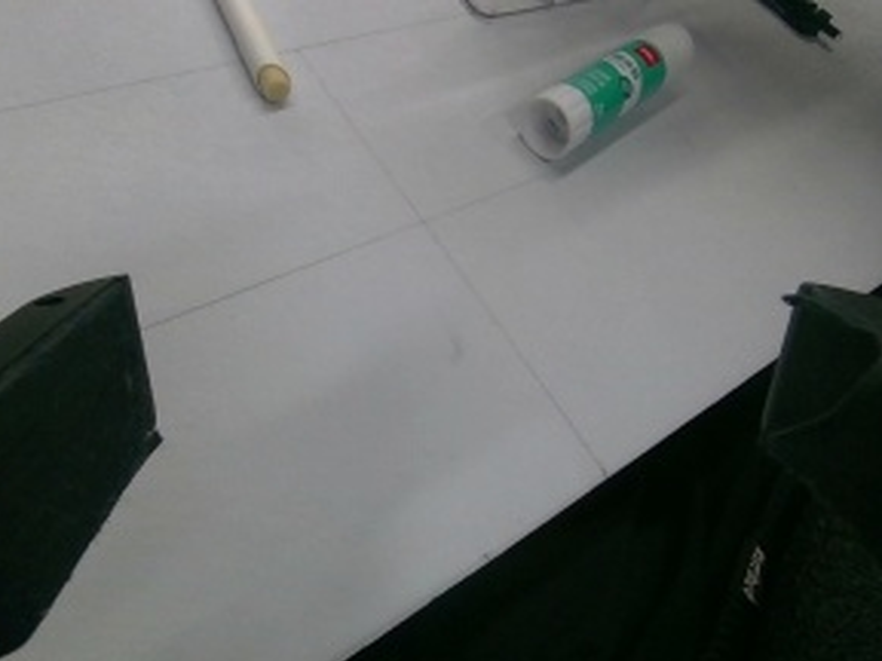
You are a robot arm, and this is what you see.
Q: With the gripper camera view in mind, would the glue stick at (617,84) be wider than 40 millimeters? Return a boolean.
A: false
Q: Horizontally, relative to the glue stick at (617,84), is the white stick at (271,81) left or right in the picture?
A: left
